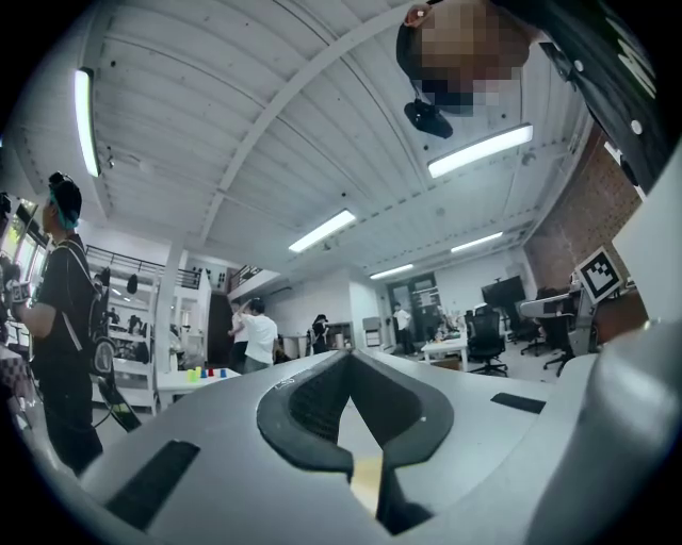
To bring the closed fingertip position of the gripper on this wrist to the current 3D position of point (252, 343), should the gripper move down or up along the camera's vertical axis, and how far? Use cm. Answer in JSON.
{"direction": "down", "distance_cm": 88.0}

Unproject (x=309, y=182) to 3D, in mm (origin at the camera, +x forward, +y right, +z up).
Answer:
(1778, -423, 1069)

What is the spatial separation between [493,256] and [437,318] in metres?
3.128

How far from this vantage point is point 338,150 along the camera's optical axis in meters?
1.433

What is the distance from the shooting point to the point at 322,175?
1701 mm

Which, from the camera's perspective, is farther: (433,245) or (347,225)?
(433,245)

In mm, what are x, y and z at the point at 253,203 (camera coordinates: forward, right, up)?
(1935, -1248, 918)

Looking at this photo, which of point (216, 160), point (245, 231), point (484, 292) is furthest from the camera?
point (484, 292)

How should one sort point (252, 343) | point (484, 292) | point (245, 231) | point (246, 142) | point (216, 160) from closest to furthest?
point (246, 142) → point (216, 160) → point (252, 343) → point (245, 231) → point (484, 292)

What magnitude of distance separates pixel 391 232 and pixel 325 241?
1306mm

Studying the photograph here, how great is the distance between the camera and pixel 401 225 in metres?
2.830

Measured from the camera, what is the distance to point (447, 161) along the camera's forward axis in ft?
3.856

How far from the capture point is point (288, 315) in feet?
16.359

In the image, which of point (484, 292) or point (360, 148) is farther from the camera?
point (484, 292)

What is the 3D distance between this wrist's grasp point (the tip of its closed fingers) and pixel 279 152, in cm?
188.7

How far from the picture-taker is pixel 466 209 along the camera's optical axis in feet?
7.958

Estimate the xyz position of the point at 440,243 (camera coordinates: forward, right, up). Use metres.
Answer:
(3.608, 2.365, 0.685)

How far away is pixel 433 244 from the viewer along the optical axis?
12.071 ft

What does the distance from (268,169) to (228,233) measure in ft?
5.078

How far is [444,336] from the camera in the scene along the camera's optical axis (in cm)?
236.8

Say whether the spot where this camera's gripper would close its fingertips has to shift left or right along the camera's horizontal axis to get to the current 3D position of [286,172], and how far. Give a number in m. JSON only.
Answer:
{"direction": "left", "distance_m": 0.667}

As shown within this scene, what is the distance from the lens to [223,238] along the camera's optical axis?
2524mm

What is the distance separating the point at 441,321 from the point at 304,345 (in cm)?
340.1

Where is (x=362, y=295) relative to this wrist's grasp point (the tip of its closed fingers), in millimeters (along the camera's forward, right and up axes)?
(4311, 497, -629)

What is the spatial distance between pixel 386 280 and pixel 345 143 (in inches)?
188.82

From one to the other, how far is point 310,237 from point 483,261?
5034 mm

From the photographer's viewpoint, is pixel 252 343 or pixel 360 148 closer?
pixel 360 148
